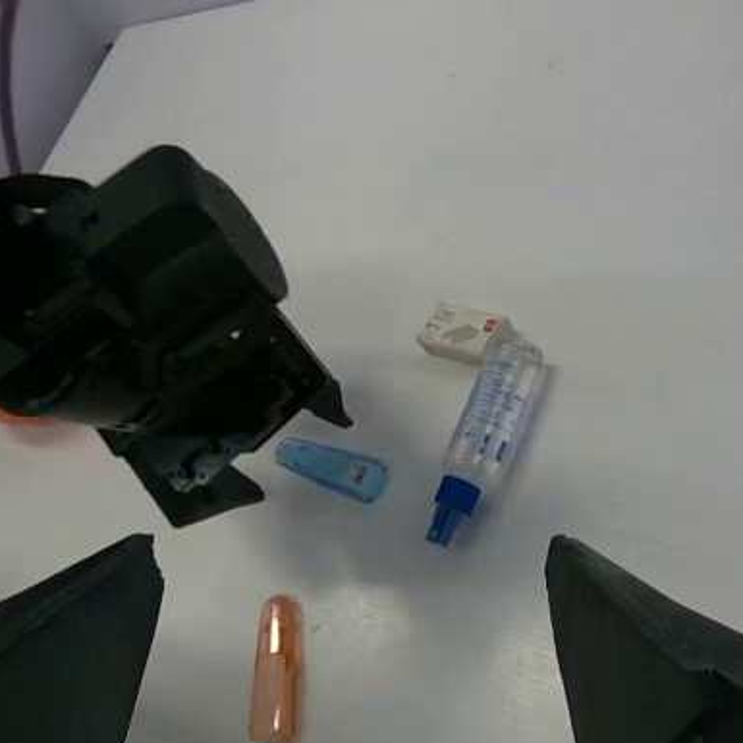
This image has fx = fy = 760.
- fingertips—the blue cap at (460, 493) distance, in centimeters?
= 27.4
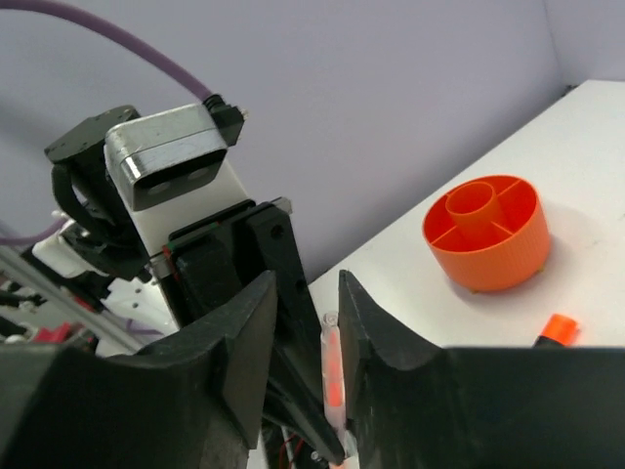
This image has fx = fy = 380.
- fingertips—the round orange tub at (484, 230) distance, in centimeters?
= 39.3
